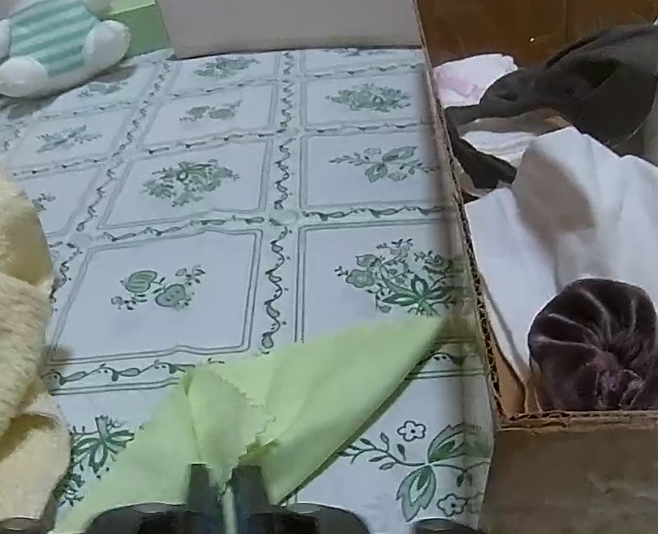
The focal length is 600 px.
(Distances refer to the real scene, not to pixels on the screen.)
[INFO] measured distance the spot at (324, 395) to the spot at (388, 35): 34.2 cm
[INFO] the spot at (494, 73) camera range: 31.7 cm
[INFO] point-to-point distance the spot at (616, 174)–the spot at (494, 73): 13.9 cm
